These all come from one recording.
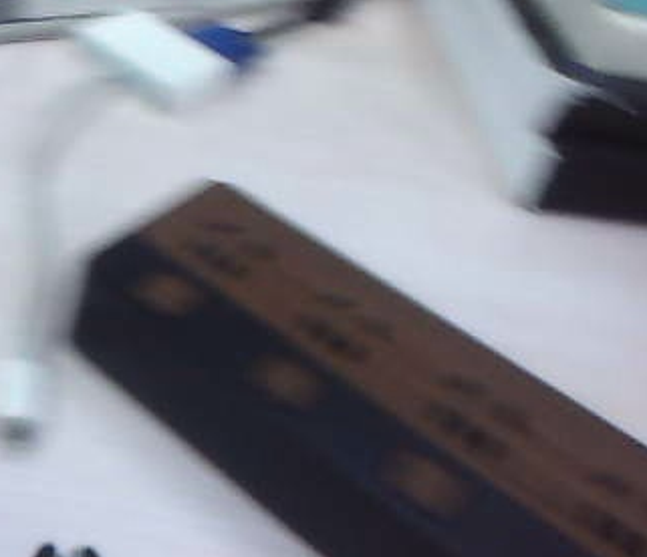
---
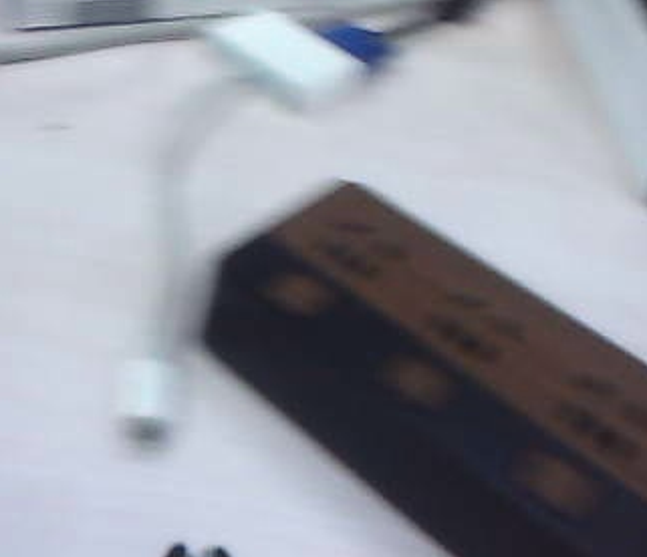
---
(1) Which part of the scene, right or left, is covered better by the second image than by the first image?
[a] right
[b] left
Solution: b
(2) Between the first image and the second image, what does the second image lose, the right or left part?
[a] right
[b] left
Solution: a
